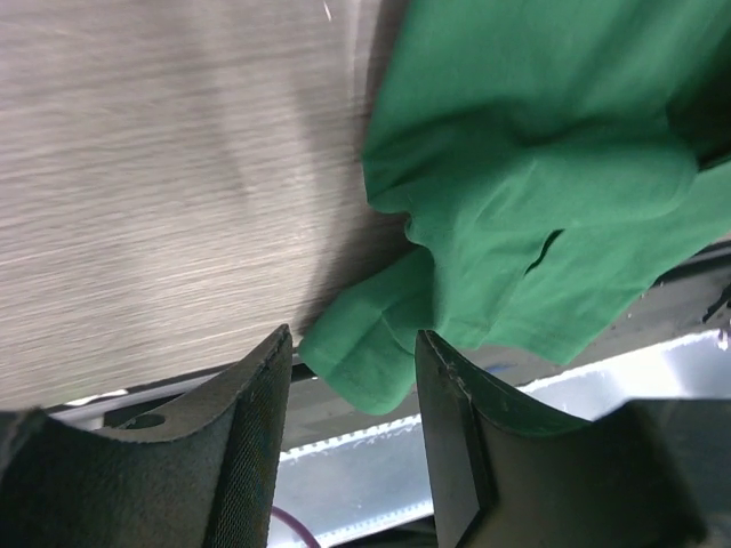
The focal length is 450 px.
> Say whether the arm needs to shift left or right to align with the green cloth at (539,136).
Right
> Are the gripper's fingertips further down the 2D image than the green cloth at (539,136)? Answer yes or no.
Yes
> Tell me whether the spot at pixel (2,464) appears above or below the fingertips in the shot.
Below
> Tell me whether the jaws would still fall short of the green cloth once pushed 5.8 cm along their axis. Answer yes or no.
Yes
